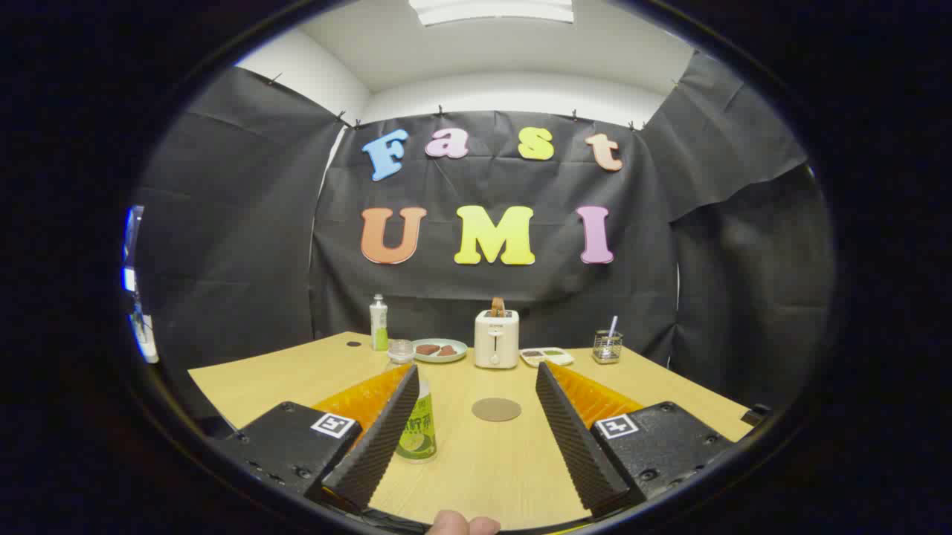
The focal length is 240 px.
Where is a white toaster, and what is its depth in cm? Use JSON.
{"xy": [496, 339], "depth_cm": 62.0}
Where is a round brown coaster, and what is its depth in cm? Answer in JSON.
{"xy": [496, 409], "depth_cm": 37.0}
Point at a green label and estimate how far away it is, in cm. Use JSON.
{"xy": [418, 427], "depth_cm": 19.8}
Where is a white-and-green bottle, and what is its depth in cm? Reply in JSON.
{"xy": [379, 323], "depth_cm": 70.6}
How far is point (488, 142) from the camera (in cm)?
102.7
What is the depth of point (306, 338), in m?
0.836
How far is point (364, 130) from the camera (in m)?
1.054
